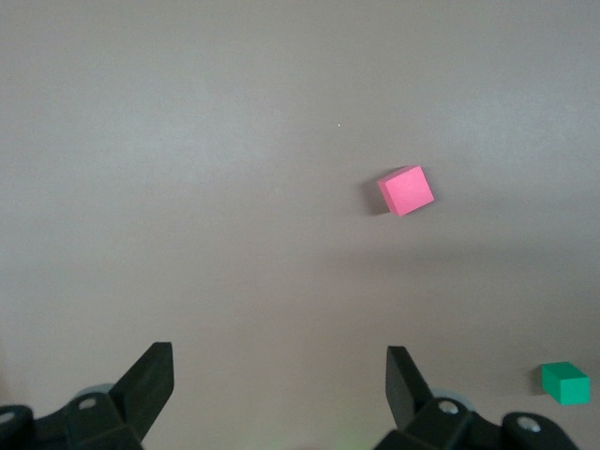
Depth-wise, point column 77, row 247 or the red cube seen at column 406, row 191: which comes first?
the red cube seen at column 406, row 191
does point column 322, row 111 sit further than 40 in away from the lens
nope
what is distance of the green cube seen at column 566, row 382 to the camera
Use inches.
24.3 in
Find the distance between the red cube seen at column 406, row 191 and the green cube seen at column 566, row 382. Use inches.
17.3 in
How far away from the viewer does point column 82, row 22 sit, in inches?
22.6 in
